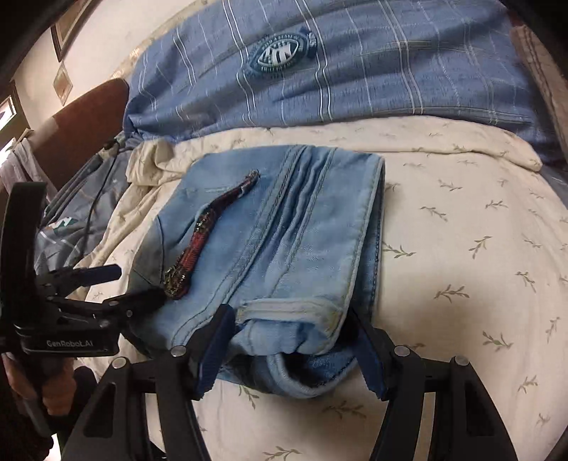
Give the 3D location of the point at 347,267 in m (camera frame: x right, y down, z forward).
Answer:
(0.032, 0.009, 0.116)

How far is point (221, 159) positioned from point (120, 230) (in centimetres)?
28.6

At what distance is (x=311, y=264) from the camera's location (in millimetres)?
122

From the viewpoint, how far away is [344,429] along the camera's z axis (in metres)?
0.091

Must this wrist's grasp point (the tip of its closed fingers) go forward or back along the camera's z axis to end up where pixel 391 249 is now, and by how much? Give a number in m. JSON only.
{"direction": "forward", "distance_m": 0.023}

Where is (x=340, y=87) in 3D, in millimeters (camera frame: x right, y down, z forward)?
(91, -284, 296)

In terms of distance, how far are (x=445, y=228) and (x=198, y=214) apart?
19.9 cm

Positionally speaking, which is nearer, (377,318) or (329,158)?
(377,318)

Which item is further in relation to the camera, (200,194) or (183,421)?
(200,194)

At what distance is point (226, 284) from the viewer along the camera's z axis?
0.130 m

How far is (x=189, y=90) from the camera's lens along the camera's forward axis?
37.8 cm

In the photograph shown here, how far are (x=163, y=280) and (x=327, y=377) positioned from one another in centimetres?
13.3

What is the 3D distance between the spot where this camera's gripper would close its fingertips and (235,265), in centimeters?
4.4

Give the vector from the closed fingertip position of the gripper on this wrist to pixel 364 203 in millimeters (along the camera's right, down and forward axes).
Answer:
(50, -67, 8)

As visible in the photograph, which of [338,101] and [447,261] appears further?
[338,101]

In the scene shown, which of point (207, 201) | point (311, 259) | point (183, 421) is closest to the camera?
point (183, 421)

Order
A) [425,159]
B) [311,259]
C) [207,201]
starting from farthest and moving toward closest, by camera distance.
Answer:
[425,159] > [207,201] > [311,259]

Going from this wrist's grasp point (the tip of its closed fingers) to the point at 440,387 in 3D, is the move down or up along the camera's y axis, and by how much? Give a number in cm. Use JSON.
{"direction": "down", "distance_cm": 1.7}

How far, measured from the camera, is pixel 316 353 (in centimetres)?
8.1

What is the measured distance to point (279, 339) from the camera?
0.082 meters

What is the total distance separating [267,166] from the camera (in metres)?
0.169

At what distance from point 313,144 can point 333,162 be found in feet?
0.551

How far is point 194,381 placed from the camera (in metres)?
0.063

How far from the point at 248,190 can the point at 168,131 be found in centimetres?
46.6

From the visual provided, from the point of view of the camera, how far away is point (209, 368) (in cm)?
7.3

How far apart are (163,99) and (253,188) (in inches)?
21.38

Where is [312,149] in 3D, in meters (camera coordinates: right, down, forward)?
(0.020, -0.080, 0.160)
